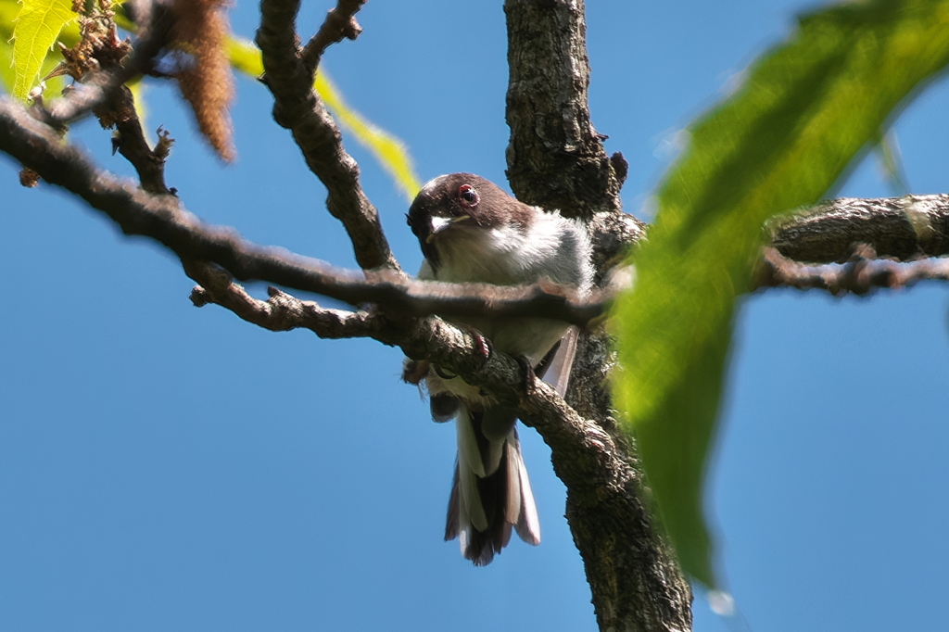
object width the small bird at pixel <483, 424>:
4.9 centimeters
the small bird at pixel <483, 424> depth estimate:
38.3 centimeters
